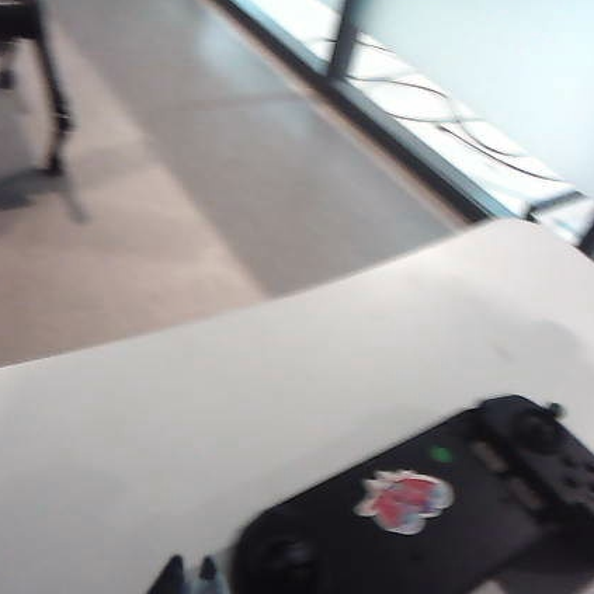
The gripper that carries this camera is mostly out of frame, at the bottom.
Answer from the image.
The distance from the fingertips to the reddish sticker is 0.26 metres.
